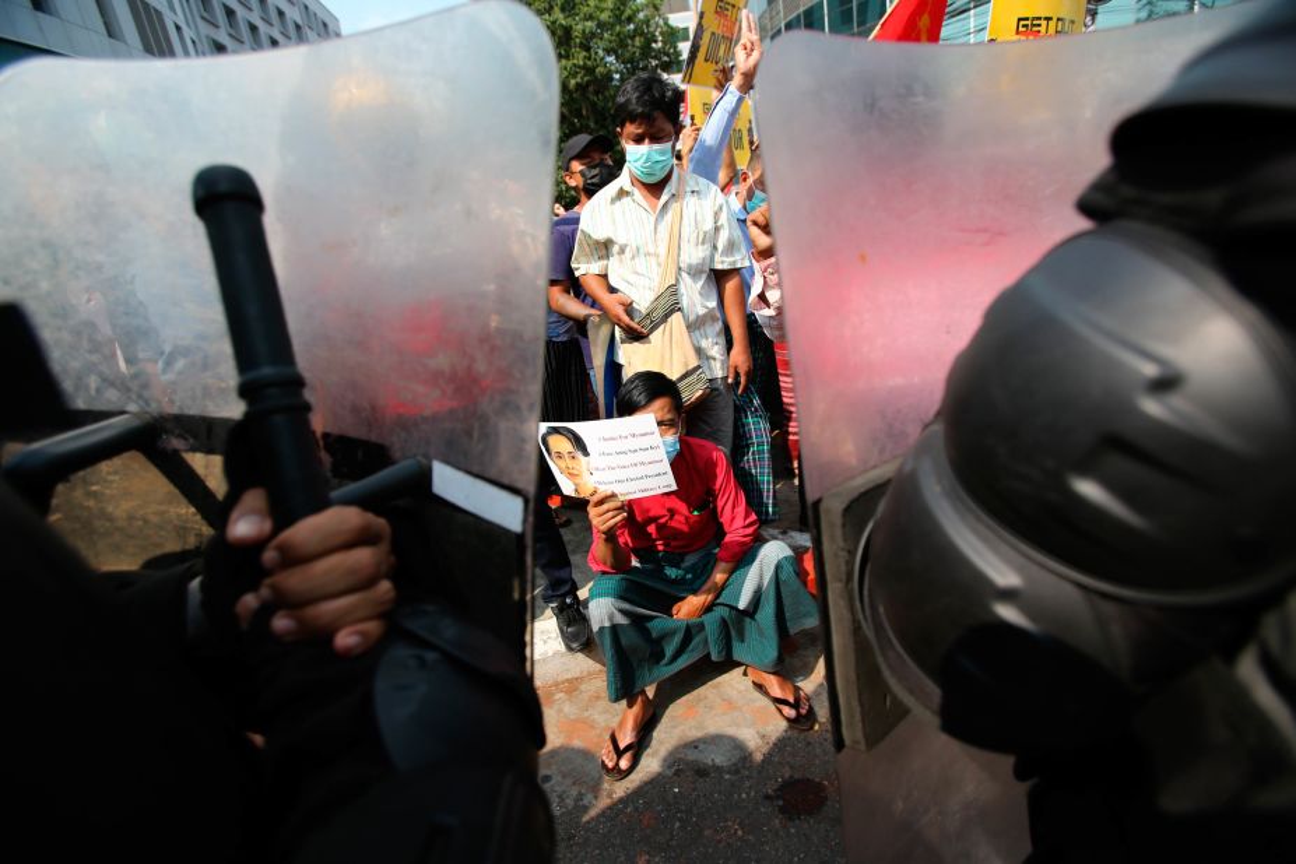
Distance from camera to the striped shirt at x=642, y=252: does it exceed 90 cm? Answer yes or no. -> yes
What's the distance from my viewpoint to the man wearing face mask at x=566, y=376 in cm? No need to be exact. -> 278
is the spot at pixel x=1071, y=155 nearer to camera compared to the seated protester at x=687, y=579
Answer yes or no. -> yes
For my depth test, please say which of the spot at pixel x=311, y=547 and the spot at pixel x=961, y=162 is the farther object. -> spot at pixel x=961, y=162
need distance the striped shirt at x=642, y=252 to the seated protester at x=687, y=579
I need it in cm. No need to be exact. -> 84
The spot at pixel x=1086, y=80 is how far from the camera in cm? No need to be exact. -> 95
